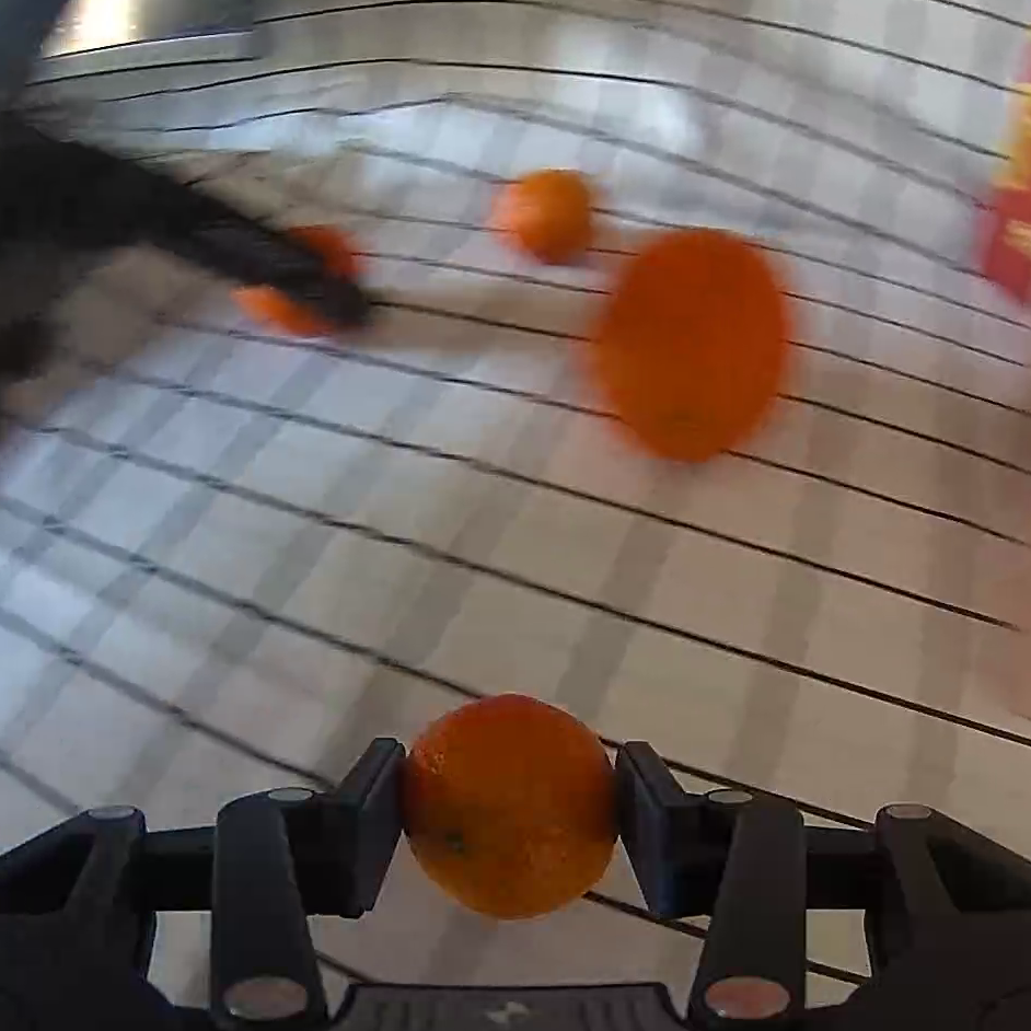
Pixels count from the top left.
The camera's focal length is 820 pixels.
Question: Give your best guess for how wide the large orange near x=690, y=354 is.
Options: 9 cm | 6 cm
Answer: 6 cm

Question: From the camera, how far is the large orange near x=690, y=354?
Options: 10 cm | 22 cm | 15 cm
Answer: 22 cm

